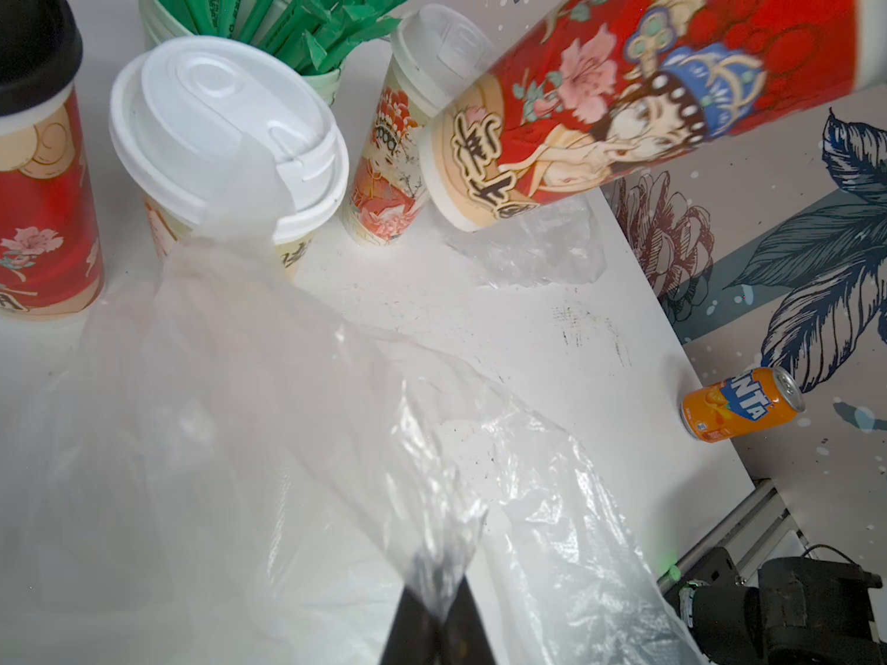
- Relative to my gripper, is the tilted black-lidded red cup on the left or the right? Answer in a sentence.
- To bring the tool in line with the tilted black-lidded red cup, nudge it right.
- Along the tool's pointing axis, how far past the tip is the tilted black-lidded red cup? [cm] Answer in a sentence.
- The approach-axis offset between the TCP and the tilted black-lidded red cup is 11.4 cm.
